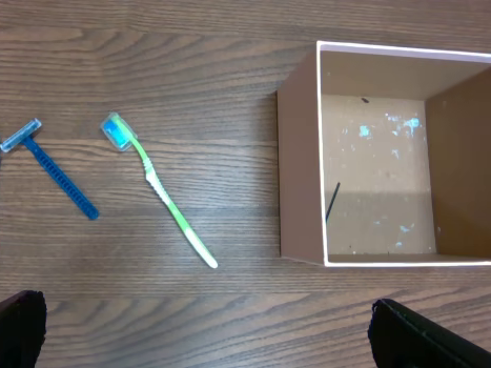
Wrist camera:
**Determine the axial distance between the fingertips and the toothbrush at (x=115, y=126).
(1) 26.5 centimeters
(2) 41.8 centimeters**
(1)

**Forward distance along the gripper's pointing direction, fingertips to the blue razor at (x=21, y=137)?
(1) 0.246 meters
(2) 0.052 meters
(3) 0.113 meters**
(1)

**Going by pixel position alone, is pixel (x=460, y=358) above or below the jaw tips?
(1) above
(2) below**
(2)

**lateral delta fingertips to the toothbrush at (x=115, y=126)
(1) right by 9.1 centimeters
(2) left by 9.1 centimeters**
(2)

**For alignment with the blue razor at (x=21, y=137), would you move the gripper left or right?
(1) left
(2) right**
(1)

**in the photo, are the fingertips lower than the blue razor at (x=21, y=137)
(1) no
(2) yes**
(2)

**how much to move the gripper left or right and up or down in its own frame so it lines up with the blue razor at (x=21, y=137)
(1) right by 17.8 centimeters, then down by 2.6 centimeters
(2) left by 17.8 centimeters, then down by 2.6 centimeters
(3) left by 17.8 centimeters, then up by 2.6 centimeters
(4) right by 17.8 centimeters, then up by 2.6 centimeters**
(2)

